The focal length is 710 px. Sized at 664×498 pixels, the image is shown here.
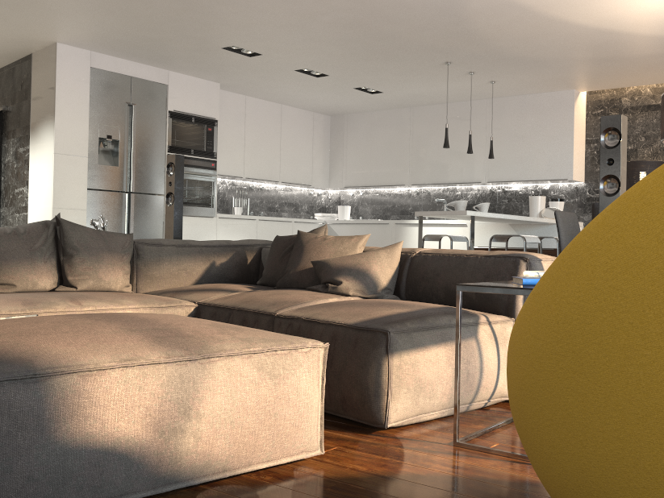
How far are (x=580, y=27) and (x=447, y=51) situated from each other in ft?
4.39

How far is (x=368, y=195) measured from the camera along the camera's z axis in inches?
398

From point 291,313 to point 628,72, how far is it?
5.40 meters

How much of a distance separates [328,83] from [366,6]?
2.73 m

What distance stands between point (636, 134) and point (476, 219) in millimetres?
2314

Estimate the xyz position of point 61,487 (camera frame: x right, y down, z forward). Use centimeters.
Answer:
(-63, 56, 177)

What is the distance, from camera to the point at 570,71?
6.96 meters

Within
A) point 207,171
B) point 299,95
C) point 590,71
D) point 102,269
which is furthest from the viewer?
point 299,95

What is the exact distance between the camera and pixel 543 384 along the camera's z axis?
43.5 inches

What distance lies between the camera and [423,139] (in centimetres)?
911

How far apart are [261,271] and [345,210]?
5481 millimetres

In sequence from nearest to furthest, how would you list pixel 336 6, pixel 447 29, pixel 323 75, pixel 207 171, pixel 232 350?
1. pixel 232 350
2. pixel 336 6
3. pixel 447 29
4. pixel 323 75
5. pixel 207 171

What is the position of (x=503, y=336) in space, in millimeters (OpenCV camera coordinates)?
(730, 376, 2981)

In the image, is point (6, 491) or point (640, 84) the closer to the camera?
point (6, 491)

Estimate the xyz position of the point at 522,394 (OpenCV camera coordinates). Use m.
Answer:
(0.32, 0.25, 1.18)

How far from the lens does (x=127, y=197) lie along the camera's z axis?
298 inches

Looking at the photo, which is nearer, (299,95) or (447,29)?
(447,29)

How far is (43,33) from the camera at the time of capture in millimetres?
6656

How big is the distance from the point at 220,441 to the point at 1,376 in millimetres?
588

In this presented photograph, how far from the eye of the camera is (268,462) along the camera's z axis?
2144mm

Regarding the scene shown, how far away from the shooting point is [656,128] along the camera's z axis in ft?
24.5

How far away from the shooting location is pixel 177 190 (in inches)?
195
